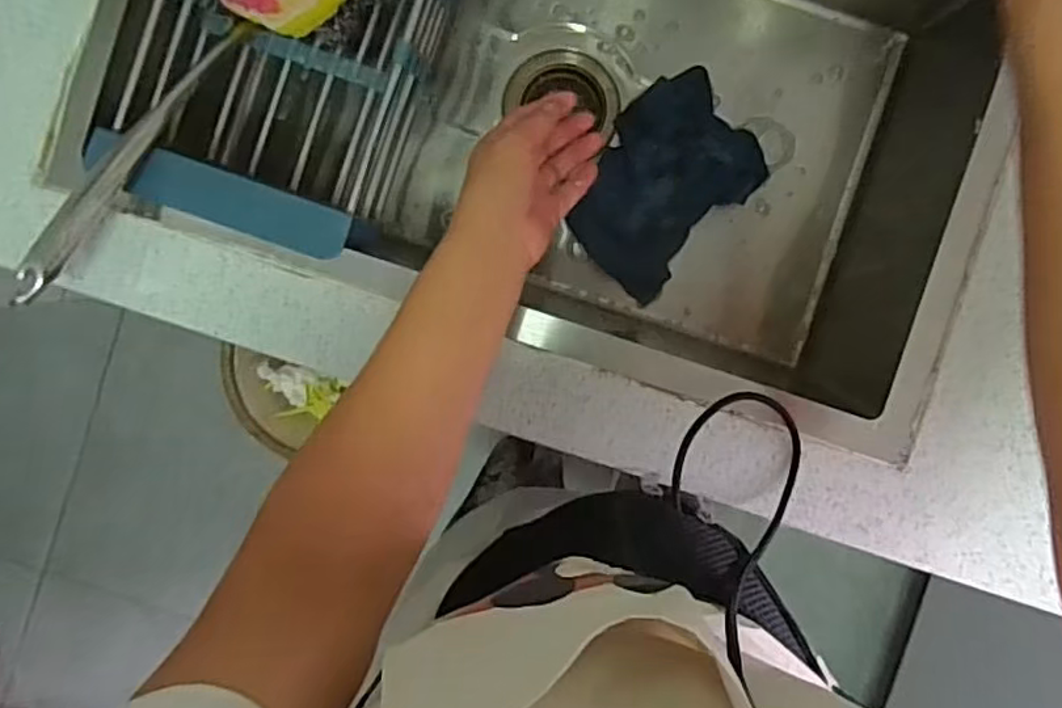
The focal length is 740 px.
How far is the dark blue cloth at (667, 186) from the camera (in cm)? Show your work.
Endpoints: (712, 92), (574, 241)
Physical size ≈ 19.4 cm
Apparent size = √((712 − 574)² + (241 − 92)²) = 203 px
Distance = focal length × physical size / apparent size = 740 × 19.4 / 203 = 70.7 cm
